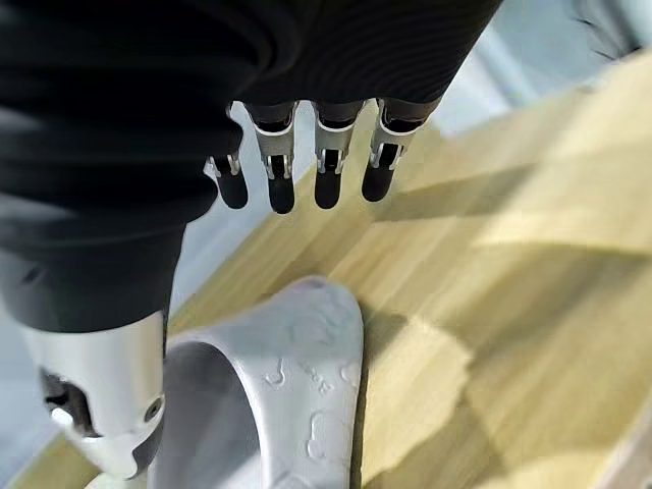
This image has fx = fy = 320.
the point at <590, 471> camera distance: 3in
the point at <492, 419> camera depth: 5in
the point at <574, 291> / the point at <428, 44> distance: 5in
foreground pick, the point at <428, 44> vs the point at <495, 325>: the point at <428, 44>
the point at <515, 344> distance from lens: 5in
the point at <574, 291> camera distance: 5in
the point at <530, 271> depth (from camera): 6in
